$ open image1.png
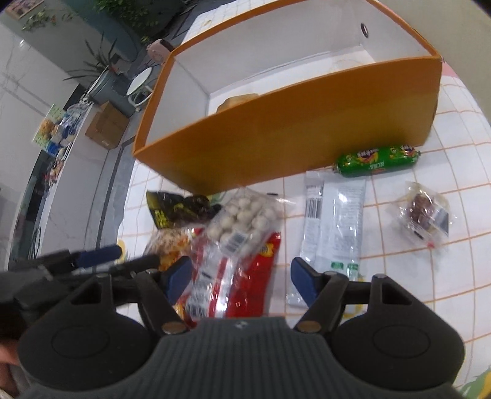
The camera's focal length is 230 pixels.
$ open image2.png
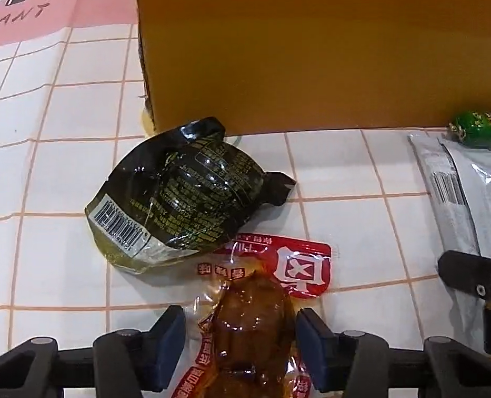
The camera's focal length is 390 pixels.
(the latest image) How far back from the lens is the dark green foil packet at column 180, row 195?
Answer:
16.9 cm
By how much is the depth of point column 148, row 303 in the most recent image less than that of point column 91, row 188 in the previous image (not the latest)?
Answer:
118.4 cm
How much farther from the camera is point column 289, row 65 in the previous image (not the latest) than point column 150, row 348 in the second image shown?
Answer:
21.4 cm
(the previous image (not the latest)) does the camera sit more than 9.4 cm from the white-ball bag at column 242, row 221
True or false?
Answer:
true
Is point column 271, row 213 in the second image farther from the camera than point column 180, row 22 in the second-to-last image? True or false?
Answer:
false
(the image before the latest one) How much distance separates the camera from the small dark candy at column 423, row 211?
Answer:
13.8 cm
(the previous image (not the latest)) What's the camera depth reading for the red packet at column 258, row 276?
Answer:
20.5 cm
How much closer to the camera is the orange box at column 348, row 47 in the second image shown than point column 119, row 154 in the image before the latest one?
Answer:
119.5 cm
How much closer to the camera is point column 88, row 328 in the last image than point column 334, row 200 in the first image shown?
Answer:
4.7 cm
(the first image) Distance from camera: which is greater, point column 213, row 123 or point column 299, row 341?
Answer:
point column 213, row 123
